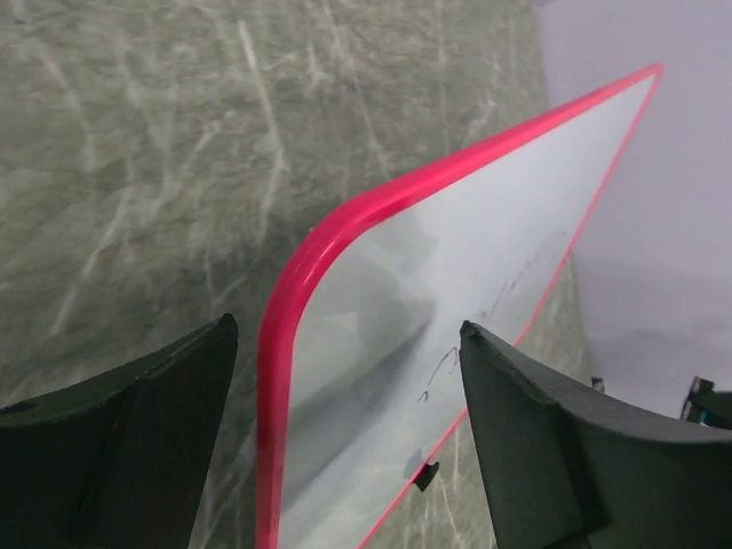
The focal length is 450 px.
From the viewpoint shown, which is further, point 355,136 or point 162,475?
point 355,136

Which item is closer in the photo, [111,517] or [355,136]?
[111,517]

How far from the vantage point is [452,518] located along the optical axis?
0.45m

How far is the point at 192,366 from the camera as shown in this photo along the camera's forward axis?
0.370 ft

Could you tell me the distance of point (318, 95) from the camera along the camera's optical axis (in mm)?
350

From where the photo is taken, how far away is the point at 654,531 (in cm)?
5.4

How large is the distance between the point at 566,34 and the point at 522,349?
0.57m

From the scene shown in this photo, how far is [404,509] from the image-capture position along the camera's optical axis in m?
0.39

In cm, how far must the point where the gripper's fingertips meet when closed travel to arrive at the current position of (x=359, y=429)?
4.0

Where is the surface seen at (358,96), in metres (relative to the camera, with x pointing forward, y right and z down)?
(0.387, -0.005, -0.157)

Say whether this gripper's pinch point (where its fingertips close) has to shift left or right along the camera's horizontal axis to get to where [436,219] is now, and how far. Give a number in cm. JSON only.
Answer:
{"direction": "right", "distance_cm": 2.5}

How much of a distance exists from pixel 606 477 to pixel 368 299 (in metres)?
0.06

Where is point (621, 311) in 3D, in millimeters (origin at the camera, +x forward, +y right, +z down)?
(831, 481, 64)

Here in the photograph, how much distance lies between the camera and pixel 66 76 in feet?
0.72

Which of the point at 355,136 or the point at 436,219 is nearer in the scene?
the point at 436,219

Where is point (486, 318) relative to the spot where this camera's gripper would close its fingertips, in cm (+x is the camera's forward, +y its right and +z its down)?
(10.7, 7.6, 0.6)

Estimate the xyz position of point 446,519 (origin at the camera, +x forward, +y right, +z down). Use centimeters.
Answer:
(43.8, 8.1, 23.9)

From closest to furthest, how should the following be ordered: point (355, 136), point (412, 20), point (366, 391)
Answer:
1. point (366, 391)
2. point (355, 136)
3. point (412, 20)

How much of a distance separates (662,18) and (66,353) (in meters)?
0.89

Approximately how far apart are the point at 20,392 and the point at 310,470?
147 millimetres

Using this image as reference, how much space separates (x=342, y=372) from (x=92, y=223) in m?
0.17

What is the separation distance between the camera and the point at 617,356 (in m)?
0.85

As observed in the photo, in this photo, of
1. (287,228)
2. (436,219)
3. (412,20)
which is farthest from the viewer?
(412,20)

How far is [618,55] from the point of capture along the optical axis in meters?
0.74

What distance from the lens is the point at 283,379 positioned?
0.09 m

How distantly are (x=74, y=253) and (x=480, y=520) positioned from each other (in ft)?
1.55

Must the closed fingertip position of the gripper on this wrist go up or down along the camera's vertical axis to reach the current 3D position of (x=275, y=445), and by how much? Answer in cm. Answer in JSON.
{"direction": "down", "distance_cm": 2.3}
